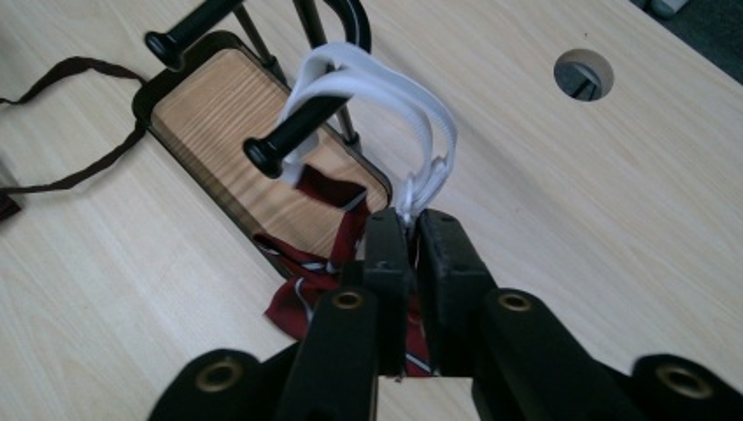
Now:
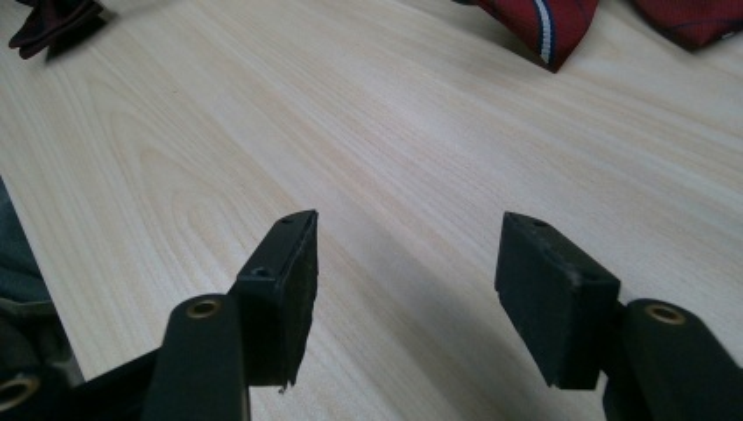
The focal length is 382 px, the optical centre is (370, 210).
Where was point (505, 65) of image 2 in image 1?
hidden
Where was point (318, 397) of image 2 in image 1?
out of view
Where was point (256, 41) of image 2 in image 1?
[150, 271]
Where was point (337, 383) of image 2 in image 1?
out of view
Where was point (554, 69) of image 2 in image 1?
hidden
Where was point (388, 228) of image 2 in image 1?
out of view
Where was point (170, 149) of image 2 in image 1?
[87, 362]
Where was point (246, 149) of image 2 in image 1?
[144, 373]
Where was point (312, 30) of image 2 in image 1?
[193, 273]
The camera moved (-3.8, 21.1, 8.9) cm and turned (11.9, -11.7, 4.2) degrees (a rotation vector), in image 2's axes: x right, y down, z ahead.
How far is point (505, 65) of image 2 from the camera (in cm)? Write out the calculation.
Same point in image 1: hidden, so can't triangulate
Depth by eye: about 16.3 cm
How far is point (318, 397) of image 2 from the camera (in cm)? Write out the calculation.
Same point in image 1: out of view, so can't triangulate
Depth by eye: about 12.6 cm
